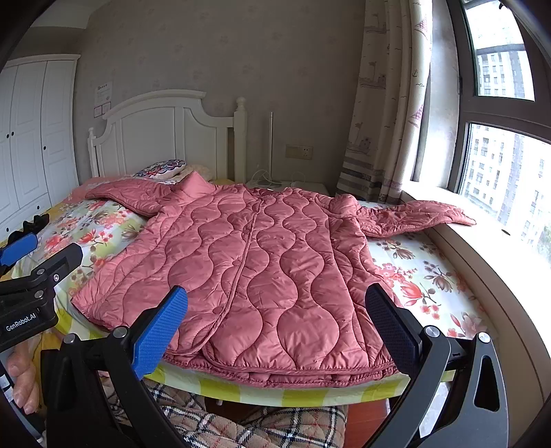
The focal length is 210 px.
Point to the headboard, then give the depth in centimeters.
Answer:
(166, 138), 124.7 centimeters

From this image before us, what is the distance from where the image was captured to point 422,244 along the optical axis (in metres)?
0.472

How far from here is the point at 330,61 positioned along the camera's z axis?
100.2cm

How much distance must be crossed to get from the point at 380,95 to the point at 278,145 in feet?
2.294

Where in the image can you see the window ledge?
[498,261]

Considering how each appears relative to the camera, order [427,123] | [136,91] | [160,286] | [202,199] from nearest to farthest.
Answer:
[160,286]
[202,199]
[427,123]
[136,91]

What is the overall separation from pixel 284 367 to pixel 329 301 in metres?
0.117

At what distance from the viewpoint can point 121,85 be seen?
1057 mm

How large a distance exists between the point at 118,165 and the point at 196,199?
4.476 ft

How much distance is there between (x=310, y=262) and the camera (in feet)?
1.170

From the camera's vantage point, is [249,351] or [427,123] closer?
[249,351]

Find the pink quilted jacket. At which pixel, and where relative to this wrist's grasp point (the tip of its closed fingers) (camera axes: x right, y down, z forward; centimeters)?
(261,261), offset (-2.9, 2.2, 23.1)

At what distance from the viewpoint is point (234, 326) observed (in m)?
0.232

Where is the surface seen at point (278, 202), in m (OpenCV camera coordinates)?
(0.002, -0.069, 0.595)

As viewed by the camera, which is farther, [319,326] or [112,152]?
[112,152]

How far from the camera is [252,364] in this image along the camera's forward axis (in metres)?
0.194

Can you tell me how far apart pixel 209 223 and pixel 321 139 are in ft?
3.463

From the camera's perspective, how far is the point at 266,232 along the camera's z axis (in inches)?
17.36

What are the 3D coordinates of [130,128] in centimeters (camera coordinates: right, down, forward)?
(-110.5, -74.2, 119.2)

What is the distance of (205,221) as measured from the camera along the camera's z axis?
47.2 centimetres
